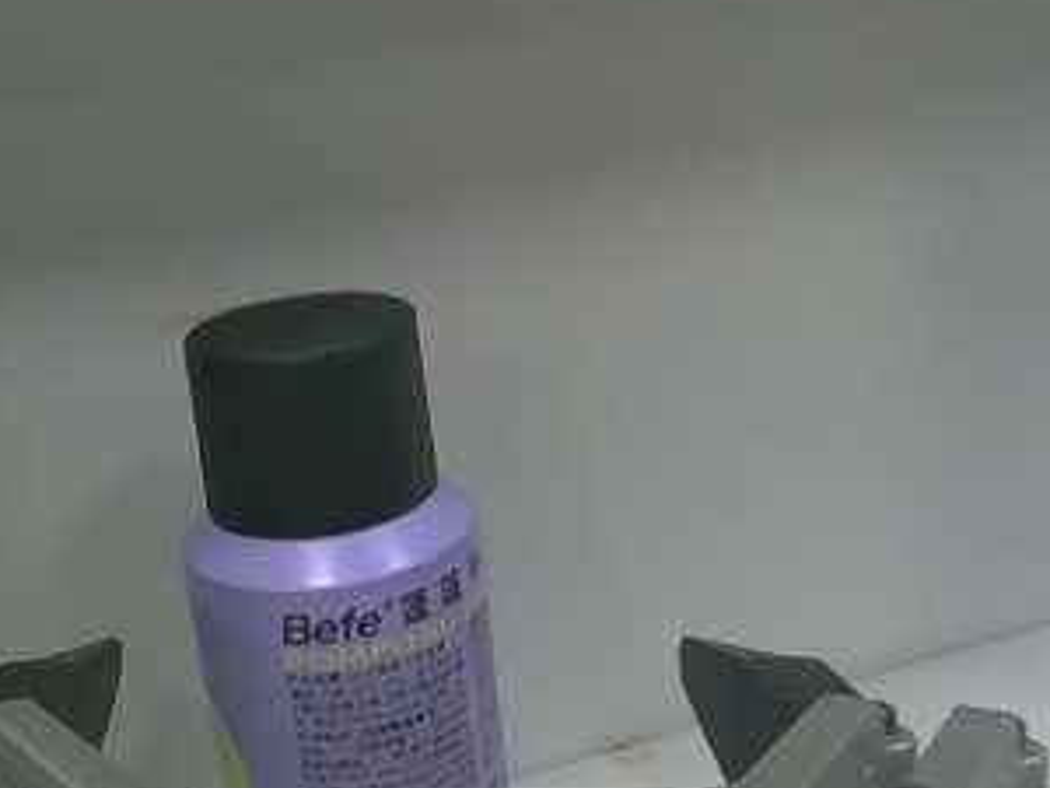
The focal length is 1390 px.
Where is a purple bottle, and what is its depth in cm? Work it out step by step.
Location: (330, 551)
Edge pixels: (186, 570), (474, 532)
Size in the image = sqrt((474 - 186)**2 + (570 - 532)**2) = 290 px
True size ~ 4.2 cm
Depth = focal length * true size / size in the image = 1390 * 4.2 / 290 = 20.1 cm
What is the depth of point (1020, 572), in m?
0.32
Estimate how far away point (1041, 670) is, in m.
0.31
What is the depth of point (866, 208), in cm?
28.6
